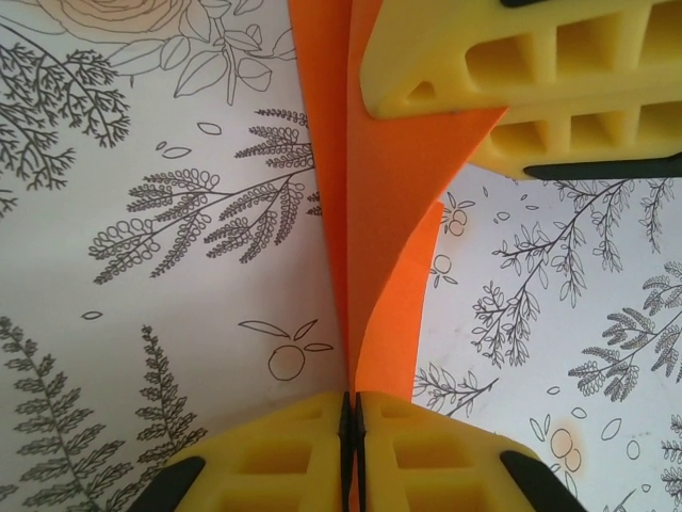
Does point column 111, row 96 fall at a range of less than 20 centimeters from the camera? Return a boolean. True
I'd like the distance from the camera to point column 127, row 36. Around 9.6 centimeters
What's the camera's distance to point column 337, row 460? Around 6.3 centimeters
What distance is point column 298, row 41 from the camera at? Around 11.3 centimeters
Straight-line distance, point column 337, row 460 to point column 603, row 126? Around 7.5 centimeters
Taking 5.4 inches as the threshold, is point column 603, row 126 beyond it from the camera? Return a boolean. False
